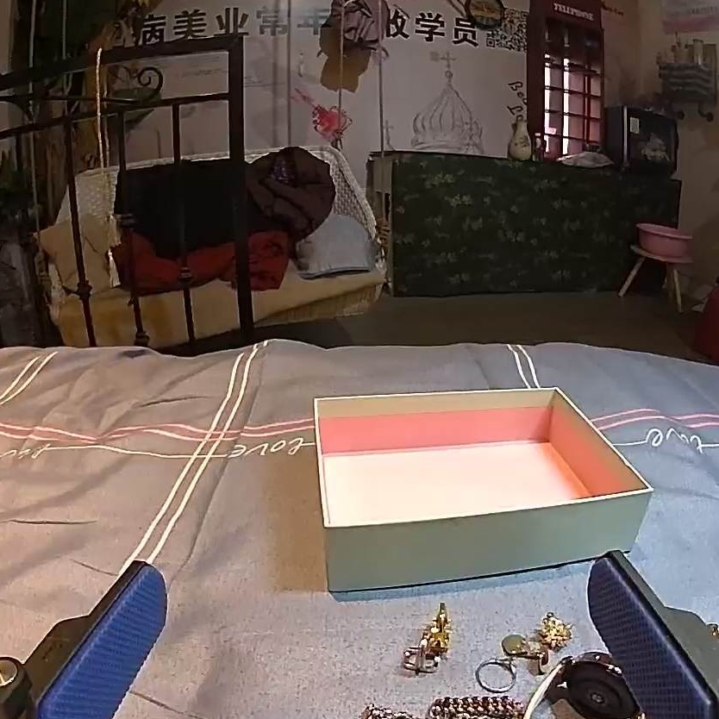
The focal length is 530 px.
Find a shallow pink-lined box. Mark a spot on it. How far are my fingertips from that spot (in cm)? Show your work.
Where the fingertips would meet: at (376, 548), depth ≈ 13.1 cm
Shallow pink-lined box: at (437, 488), depth ≈ 38.0 cm
Ahead = object depth - fingertip depth = 38.0 - 13.1 = 24.9 cm
Right of the fingertips ≈ 4.3 cm
Down from the fingertips ≈ 2.2 cm
Total distance = sqrt(ahead^2 + right^2 + down^2) = sqrt(24.9^2 + 4.3^2 + 2.2^2) = 25.4 cm
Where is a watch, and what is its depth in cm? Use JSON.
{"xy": [590, 678], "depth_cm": 20.3}
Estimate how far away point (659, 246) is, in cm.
252.3
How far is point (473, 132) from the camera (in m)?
2.748
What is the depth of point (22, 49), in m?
1.608
